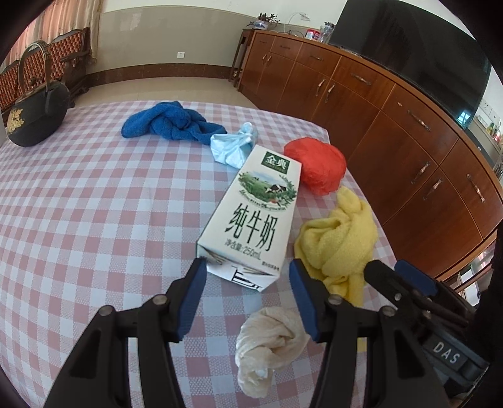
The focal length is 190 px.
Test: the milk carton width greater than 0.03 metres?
Yes
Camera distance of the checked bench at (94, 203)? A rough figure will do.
0.14 metres
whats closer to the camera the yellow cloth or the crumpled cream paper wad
The crumpled cream paper wad
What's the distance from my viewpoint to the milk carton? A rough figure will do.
0.13 metres
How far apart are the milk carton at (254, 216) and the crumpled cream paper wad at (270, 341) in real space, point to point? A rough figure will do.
0.08 metres
